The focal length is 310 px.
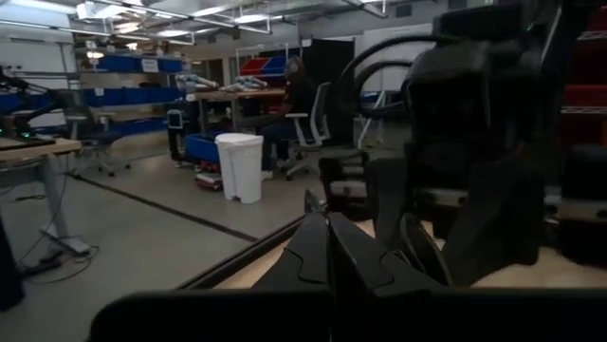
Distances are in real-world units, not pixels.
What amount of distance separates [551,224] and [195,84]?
4.165m

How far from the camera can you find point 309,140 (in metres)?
3.471

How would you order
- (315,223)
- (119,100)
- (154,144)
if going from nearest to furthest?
(315,223) → (119,100) → (154,144)

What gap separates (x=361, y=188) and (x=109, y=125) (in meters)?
5.101

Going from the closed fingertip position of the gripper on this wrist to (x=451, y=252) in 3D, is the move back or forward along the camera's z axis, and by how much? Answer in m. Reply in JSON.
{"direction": "forward", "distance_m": 0.025}

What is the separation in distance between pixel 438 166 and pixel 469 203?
1.78 inches

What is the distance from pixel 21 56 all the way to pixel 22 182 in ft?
12.365

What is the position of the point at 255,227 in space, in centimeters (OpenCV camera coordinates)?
(-40.1, 43.3, 246.9)

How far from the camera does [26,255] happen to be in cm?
203.2

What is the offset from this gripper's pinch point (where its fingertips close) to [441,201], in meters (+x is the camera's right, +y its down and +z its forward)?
(0.074, -0.002, 0.079)

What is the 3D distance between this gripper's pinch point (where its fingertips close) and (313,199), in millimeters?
560

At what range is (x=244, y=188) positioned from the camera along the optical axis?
9.685 ft

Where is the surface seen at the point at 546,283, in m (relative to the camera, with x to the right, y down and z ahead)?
(0.343, 0.156, 0.432)

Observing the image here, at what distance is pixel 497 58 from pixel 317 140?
3305mm

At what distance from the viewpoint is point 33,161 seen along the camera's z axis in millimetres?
1996

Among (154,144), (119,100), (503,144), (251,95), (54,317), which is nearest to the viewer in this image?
(503,144)

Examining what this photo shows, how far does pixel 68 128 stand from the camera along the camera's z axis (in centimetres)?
347.3

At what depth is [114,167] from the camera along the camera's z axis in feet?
13.840

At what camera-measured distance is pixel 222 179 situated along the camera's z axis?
3.277 metres

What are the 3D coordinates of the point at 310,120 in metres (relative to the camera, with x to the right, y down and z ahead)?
(0.057, -0.592, 3.419)

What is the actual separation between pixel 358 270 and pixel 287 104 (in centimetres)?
340.8

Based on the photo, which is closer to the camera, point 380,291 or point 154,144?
point 380,291

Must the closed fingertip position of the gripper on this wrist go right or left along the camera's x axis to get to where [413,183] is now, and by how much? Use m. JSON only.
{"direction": "right", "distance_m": 0.059}

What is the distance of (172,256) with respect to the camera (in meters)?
2.050

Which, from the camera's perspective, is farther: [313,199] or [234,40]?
[234,40]

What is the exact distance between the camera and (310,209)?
0.665m
